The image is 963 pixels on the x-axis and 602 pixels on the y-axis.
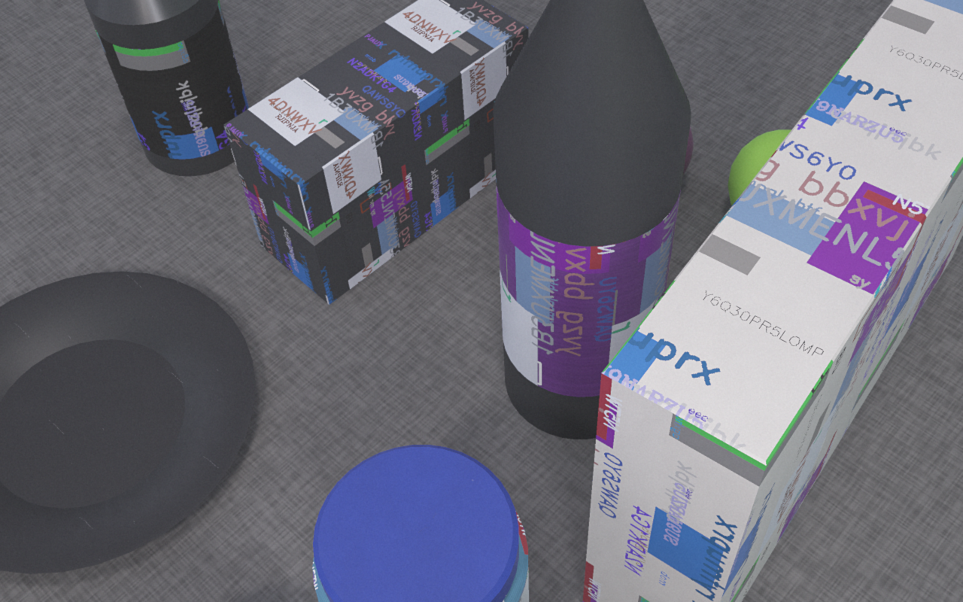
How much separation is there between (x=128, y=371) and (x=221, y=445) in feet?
0.257

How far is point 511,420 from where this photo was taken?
0.562 metres

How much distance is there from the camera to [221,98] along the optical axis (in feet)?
2.111

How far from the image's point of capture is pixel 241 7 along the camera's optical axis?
771mm

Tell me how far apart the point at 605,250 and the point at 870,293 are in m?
0.109

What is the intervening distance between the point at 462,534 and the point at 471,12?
0.331 meters

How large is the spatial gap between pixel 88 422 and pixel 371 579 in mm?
262

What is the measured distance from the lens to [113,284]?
0.608 meters

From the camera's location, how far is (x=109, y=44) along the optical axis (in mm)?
601

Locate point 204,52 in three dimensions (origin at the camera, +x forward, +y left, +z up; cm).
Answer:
(61.4, 15.3, 13.7)

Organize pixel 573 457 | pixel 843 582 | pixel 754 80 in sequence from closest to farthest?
pixel 843 582
pixel 573 457
pixel 754 80

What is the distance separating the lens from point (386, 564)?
36.7 centimetres

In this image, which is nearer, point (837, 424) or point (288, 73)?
point (837, 424)

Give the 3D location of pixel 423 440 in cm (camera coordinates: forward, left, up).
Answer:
(55.7, 2.9, -7.0)

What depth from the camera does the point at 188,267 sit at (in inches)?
24.84

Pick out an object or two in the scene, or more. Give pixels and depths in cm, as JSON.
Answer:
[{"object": "plate", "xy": [113, 415], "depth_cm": 56.8}]

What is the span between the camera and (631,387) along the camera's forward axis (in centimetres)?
34.4

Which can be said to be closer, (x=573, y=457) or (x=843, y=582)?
(x=843, y=582)
